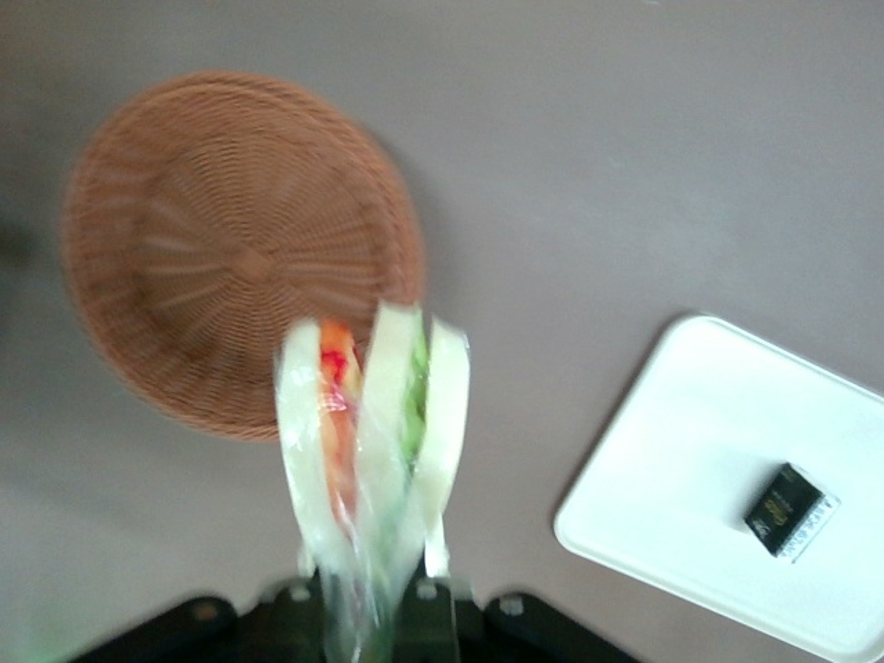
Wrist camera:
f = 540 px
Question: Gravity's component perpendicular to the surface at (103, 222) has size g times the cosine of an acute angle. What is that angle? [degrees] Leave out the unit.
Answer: 56

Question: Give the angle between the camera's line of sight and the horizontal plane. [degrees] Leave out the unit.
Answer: 75

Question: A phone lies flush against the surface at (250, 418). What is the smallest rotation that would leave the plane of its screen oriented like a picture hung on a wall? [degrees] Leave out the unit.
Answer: 34

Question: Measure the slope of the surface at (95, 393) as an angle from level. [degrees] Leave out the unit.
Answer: 0

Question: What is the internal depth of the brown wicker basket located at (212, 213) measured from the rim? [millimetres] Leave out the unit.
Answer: 46

